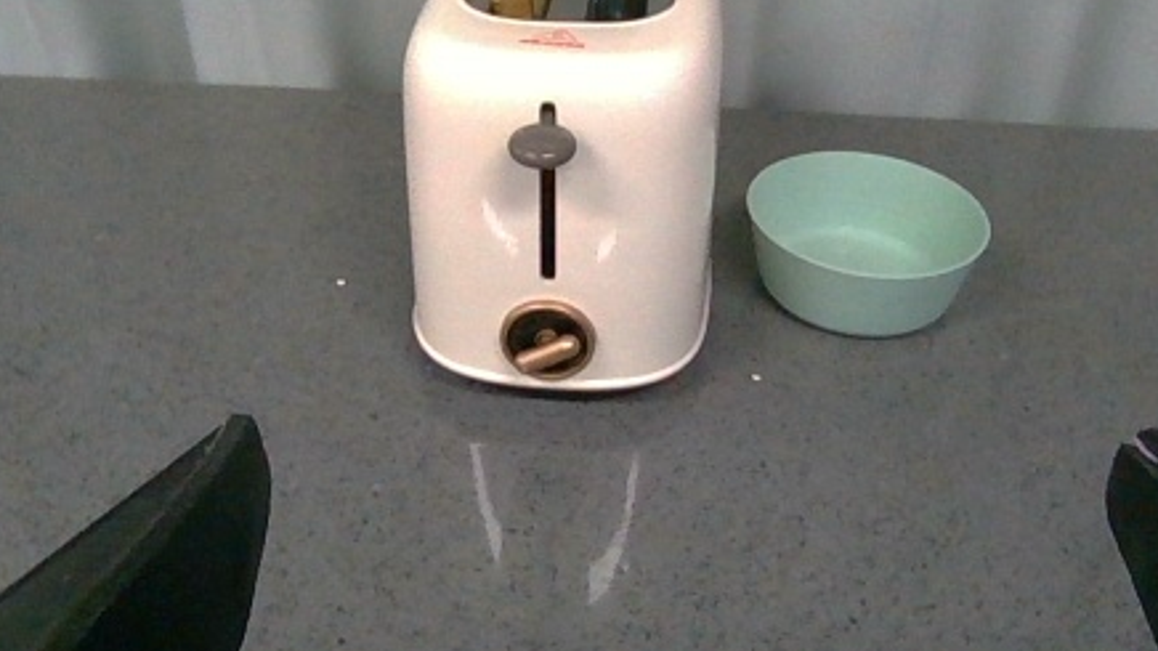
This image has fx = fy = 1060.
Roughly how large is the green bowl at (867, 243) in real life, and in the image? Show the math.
True size ≈ 11.3 cm
Edges: (755, 244), (986, 244)
Size in pixels = 986 - 755 = 231 px
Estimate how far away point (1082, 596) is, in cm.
38.5
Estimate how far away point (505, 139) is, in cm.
39.7
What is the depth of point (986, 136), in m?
0.724
